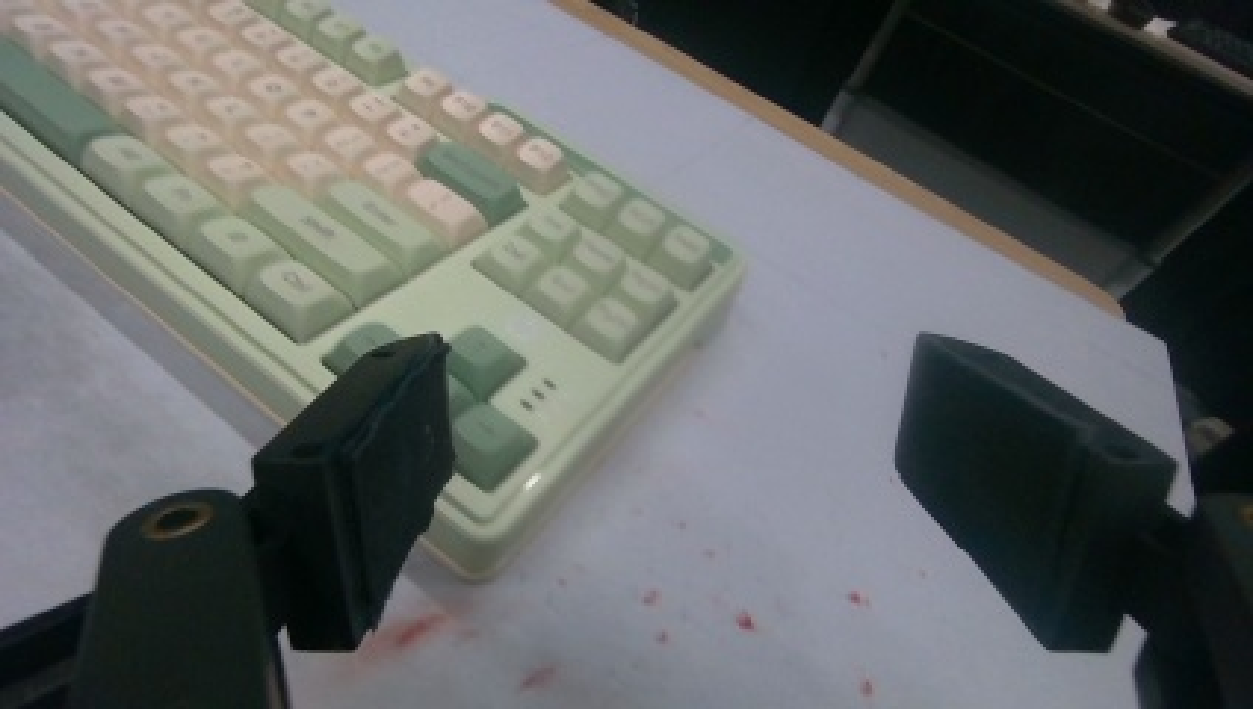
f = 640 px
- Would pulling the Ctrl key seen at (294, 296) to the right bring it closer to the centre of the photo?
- yes
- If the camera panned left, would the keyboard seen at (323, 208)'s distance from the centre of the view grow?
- no
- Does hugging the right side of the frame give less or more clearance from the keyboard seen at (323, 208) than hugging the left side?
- more
